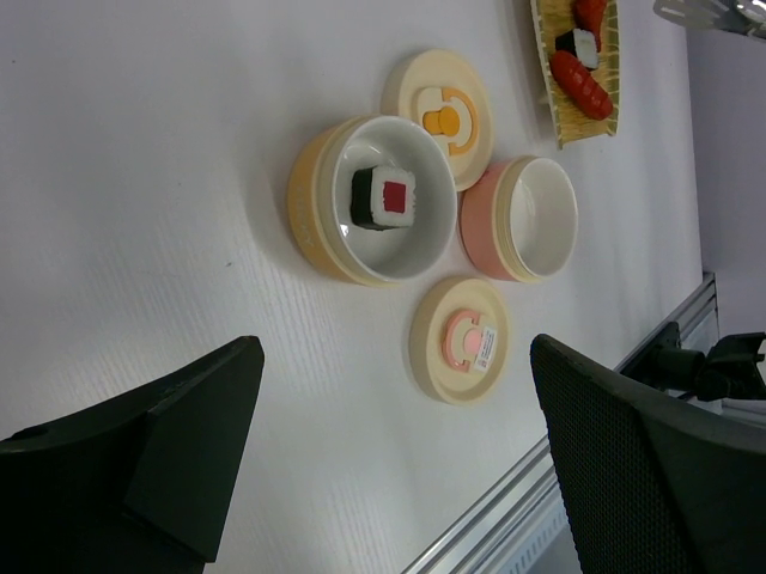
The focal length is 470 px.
the red sausage at <572, 77> ahead of fingertips along the tool axis: 15.3 inches
L/R offset from the jaws to the red sausage at <572, 77>: right by 7.2 inches
